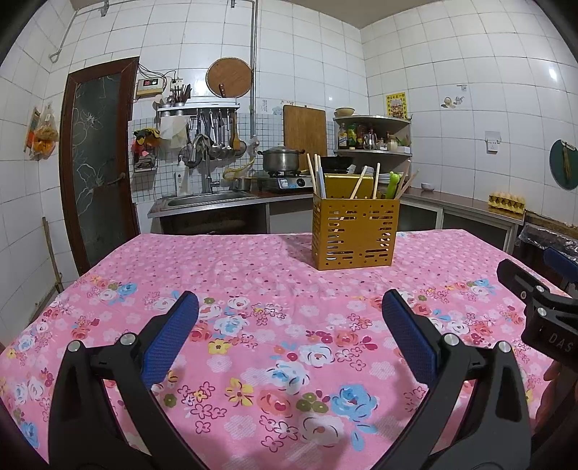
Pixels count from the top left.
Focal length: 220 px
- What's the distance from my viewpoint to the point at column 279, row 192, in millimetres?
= 1323
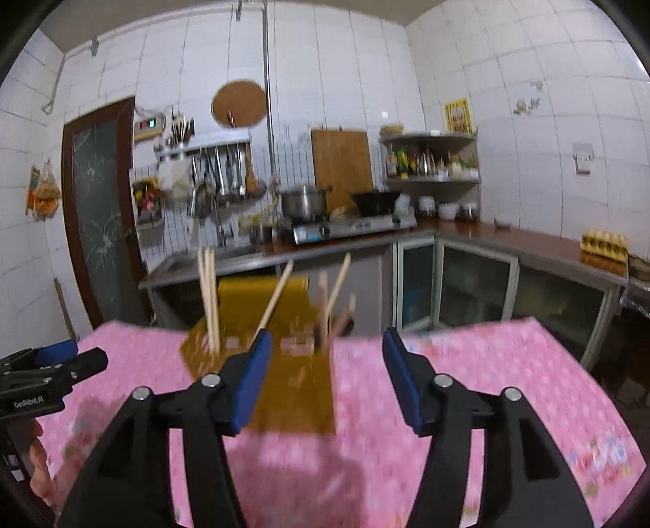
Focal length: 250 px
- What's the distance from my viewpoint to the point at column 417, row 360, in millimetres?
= 88
